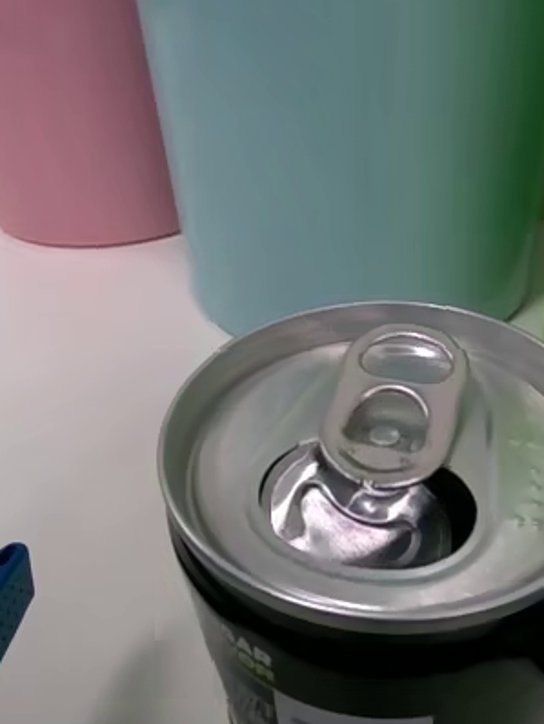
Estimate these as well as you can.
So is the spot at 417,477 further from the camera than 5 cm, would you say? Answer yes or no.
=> yes
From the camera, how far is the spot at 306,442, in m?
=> ~0.087 m
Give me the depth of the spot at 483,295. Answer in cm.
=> ~25.8 cm
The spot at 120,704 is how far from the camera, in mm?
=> ~167 mm
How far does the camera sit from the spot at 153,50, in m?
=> ~0.236 m
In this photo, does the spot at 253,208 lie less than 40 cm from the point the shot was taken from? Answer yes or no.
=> yes
